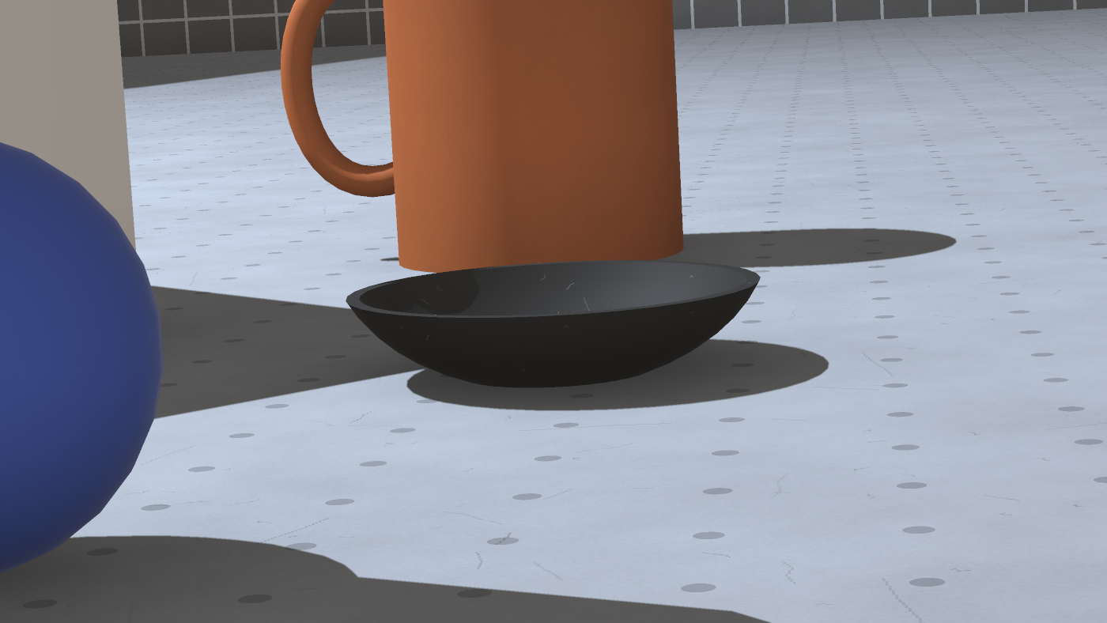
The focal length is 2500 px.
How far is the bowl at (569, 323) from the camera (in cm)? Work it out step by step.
Actual span ~ 7.9 cm
Opposite edges: (374, 334), (736, 314)
Span in the image = sqrt((736 - 374)**2 + (334 - 314)**2) = 363 px
Depth = focal length * actual span / span in the image = 2500 * 7.9 / 363 = 54.4 cm
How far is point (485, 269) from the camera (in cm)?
60.3
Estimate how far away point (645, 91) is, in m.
0.76
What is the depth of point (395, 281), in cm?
58.7
